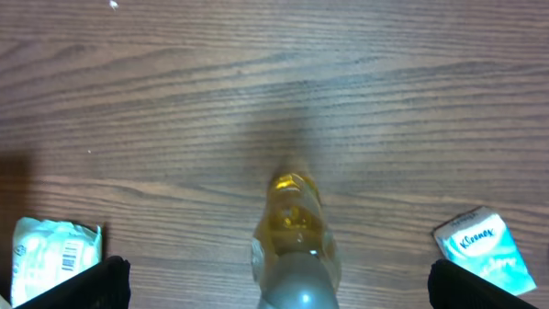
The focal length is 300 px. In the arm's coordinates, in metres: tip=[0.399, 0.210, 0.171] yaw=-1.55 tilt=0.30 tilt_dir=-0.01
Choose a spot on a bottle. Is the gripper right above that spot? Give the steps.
Bottle: pixel (296, 261)
Where the gripper would land: (285, 178)
Gap right in the image ≈ 0.004 m
Gap up in the image ≈ -0.008 m
Image right, in the arm's axes = (cos(yaw), sin(yaw)) = (cos(-1.55), sin(-1.55)) = (0.021, -1.000)
Image up, in the arm's axes = (-sin(yaw), cos(yaw)) = (1.000, 0.021)
Move = gap right × image right + gap up × image up = 0.004 × (0.021, -1.000) + (-0.008) × (1.000, 0.021) = (-0.008, -0.004) m
Goal = tip + move = (0.399, 0.210) + (-0.008, -0.004) = (0.391, 0.206) m
Length of the move = √((-0.008)² + (-0.004)²) = 0.009 m
Lined up (within 0.02 m)? 0.009 < 0.02, so yes
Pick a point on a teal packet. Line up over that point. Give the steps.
Teal packet: pixel (474, 238)
Where the gripper would land: (285, 178)
Gap right in the image ≈ 0.156 m
Gap up in the image ≈ -0.045 m
Image right, in the arm's axes = (cos(yaw), sin(yaw)) = (cos(-1.55), sin(-1.55)) = (0.021, -1.000)
Image up, in the arm's axes = (-sin(yaw), cos(yaw)) = (1.000, 0.021)
Move = gap right × image right + gap up × image up = 0.156 × (0.021, -1.000) + (-0.045) × (1.000, 0.021) = (-0.042, -0.157) m
Goal = tip + move = (0.399, 0.210) + (-0.042, -0.157) = (0.357, 0.053) m
Length of the move = √((-0.042)² + (-0.157)²) = 0.163 m
Already lined up (within 0.02 m)? 0.163 ≥ 0.02, so no
